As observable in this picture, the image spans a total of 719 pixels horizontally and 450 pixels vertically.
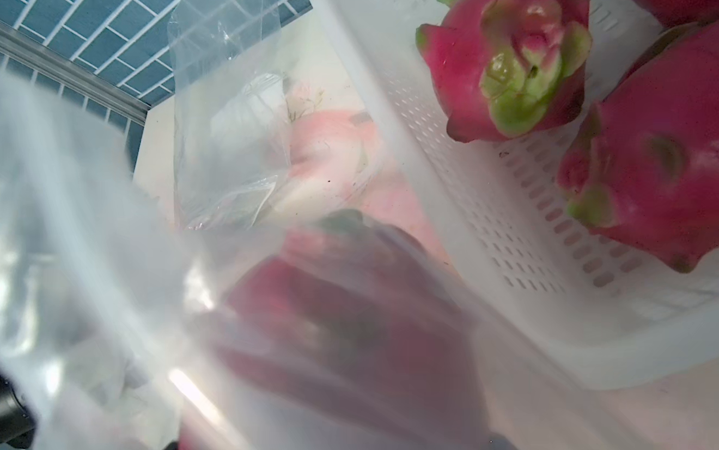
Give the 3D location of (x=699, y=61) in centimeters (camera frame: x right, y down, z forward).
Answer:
(13.7, -6.2, 16.7)

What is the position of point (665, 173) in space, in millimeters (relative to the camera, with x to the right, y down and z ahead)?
(125, -19, 165)

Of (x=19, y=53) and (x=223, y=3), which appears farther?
(x=19, y=53)

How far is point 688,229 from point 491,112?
103 millimetres

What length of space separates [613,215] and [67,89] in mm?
836

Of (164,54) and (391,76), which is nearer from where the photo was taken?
(391,76)

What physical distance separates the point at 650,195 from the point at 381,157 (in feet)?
0.733

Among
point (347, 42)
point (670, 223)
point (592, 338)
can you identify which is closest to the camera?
point (592, 338)

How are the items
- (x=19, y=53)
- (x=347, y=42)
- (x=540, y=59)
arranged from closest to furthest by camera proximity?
(x=540, y=59)
(x=347, y=42)
(x=19, y=53)

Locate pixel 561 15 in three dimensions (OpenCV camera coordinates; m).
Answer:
(0.101, -0.098, 0.201)

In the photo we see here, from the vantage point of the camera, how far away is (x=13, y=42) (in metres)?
0.574

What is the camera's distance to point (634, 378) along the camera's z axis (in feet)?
0.454

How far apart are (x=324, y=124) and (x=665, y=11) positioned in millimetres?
283

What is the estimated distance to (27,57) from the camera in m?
0.592

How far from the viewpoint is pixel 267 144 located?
18.11 inches

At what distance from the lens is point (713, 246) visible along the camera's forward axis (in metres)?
0.174

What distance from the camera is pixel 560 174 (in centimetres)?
21.2

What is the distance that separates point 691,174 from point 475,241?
0.275 ft

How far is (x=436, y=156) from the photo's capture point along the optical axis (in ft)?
0.724

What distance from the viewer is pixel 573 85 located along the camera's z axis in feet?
0.727

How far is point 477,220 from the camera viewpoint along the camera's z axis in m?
0.197

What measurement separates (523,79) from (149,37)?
0.611 m

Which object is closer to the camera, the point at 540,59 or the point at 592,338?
the point at 592,338
